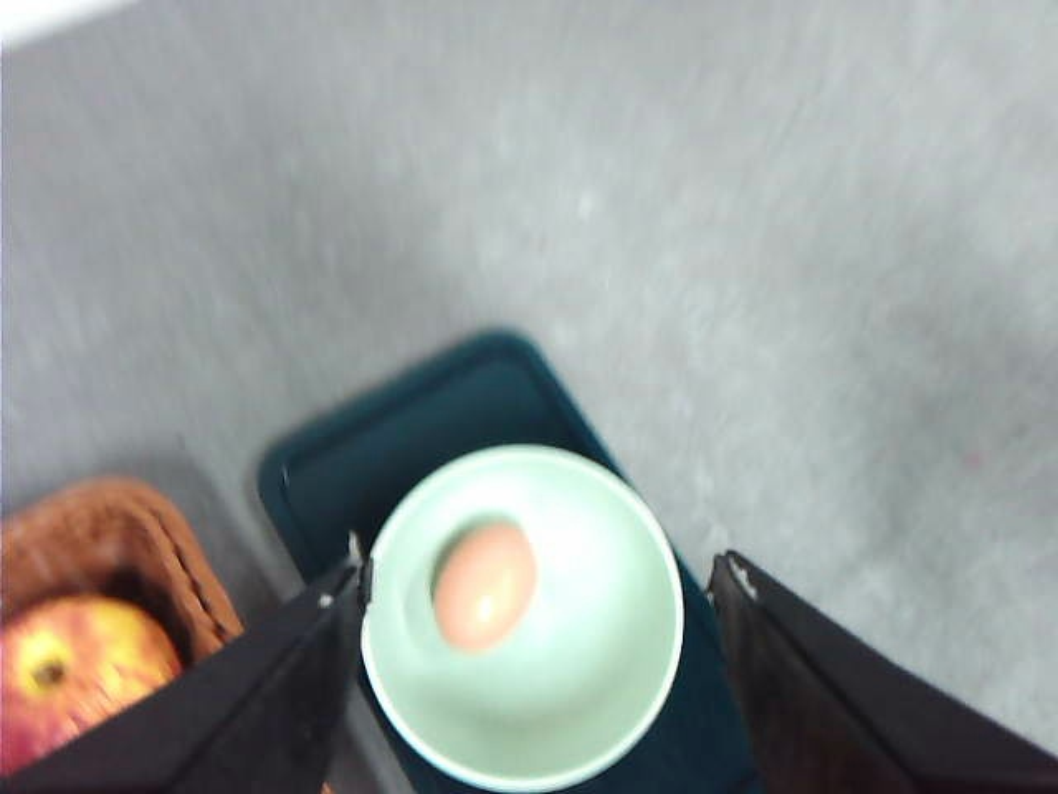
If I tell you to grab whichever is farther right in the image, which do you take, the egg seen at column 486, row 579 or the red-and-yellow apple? The egg.
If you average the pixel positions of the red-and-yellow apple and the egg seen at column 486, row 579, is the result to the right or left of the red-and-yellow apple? Right.
